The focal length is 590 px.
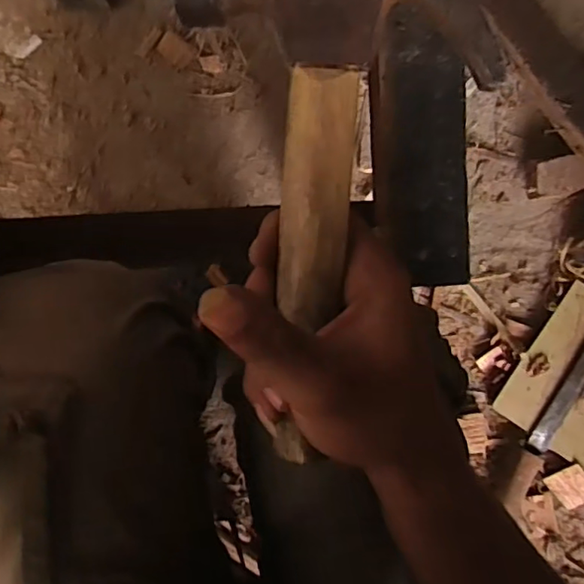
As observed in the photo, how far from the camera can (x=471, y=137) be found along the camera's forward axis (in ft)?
2.479

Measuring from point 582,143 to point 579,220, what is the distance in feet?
0.370

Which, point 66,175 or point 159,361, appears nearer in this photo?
point 159,361

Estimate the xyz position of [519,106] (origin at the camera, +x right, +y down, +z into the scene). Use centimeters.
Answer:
(29.8, -24.3, 75.1)

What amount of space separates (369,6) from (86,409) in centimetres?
20.3

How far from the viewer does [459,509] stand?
27.0cm

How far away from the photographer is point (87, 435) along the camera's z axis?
0.868 feet

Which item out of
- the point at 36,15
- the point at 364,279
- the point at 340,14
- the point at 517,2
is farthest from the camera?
the point at 36,15

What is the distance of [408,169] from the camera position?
0.368 metres

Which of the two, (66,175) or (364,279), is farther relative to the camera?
(66,175)

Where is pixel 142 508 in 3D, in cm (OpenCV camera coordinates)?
(-7.1, 10.3, 28.3)

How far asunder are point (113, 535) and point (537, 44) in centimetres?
64.8

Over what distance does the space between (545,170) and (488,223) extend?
96 mm

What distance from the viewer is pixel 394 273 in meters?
0.237

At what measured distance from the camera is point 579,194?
729 millimetres

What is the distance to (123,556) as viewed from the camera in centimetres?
28.9

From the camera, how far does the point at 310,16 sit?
8.38 inches

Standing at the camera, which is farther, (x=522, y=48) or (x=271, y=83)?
(x=271, y=83)

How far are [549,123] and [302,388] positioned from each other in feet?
2.054

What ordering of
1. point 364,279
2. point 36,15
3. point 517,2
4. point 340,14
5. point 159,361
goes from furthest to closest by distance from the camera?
point 36,15 → point 517,2 → point 159,361 → point 364,279 → point 340,14

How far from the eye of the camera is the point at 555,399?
0.765 meters

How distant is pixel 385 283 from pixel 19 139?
0.646m

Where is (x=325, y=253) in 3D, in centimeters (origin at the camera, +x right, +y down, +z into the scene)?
(1.4, -1.6, 23.6)
